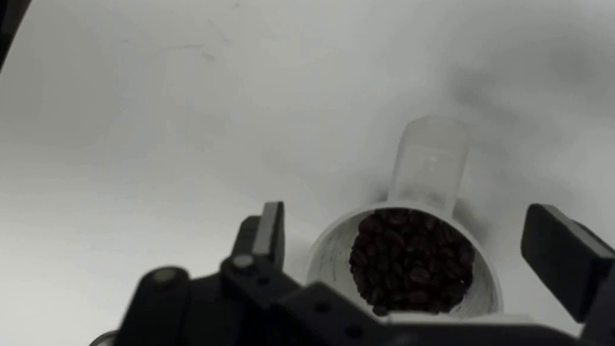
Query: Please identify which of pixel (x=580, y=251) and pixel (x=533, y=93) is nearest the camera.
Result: Pixel (x=580, y=251).
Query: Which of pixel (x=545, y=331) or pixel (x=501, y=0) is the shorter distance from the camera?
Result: Pixel (x=545, y=331).
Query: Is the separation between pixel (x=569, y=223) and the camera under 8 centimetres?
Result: Nope.
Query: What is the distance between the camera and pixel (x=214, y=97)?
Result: 30.8 centimetres.
